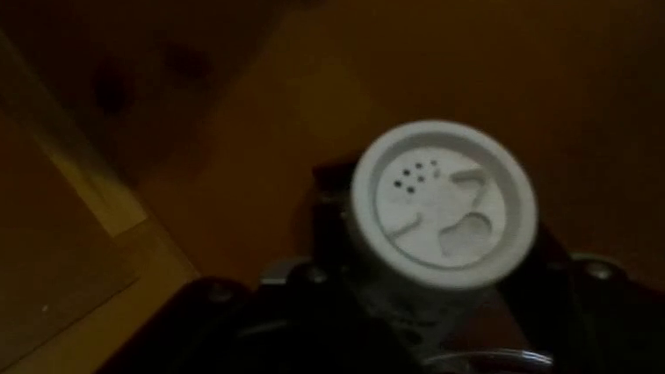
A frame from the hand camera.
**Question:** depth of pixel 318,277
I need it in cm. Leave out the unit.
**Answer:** 12.5

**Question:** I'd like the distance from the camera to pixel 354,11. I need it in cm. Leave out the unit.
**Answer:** 32.9

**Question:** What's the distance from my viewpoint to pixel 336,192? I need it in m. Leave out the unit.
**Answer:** 0.316

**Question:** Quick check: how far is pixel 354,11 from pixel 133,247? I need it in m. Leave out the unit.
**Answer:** 0.177

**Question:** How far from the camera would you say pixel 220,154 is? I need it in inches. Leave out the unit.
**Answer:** 14.5

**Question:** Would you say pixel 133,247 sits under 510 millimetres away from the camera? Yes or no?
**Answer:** yes

